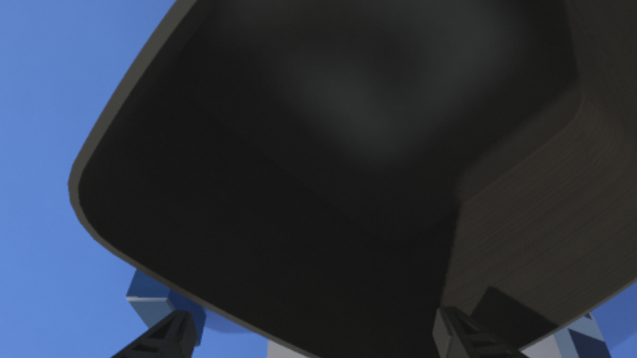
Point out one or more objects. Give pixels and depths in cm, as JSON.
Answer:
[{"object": "bin", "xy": [397, 143], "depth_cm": 16.2}, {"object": "block", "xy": [161, 302], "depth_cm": 19.5}]

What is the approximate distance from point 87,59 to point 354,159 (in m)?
0.12

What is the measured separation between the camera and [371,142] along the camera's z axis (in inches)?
6.38

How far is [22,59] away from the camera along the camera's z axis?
0.14 metres

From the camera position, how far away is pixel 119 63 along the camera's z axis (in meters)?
0.14

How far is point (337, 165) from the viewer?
169mm

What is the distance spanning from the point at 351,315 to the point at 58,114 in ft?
0.49

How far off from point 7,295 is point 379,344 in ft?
0.95

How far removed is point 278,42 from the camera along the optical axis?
13.8 cm

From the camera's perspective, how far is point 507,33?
13.3cm

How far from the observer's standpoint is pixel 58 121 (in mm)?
159

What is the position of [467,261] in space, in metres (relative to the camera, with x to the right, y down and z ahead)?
(0.061, 0.034, 0.160)

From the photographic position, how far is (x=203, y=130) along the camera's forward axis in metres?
0.14

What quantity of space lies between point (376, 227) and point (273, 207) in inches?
2.44

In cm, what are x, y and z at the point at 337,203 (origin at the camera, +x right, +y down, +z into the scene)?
(0.8, 1.1, 18.2)
